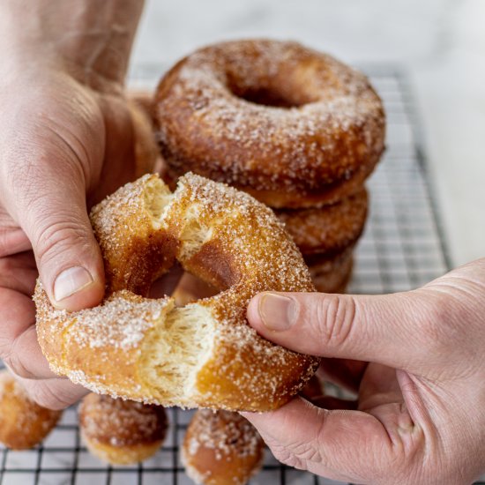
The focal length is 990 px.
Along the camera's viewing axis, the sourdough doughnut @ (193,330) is 37.1 cm out.
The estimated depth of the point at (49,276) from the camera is 37.8 cm.
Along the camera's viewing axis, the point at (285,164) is 46.5 cm out.
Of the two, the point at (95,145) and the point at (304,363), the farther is the point at (95,145).
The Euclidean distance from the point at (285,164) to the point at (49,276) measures 13.7 cm.
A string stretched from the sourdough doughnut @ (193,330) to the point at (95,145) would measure 13.6 cm.
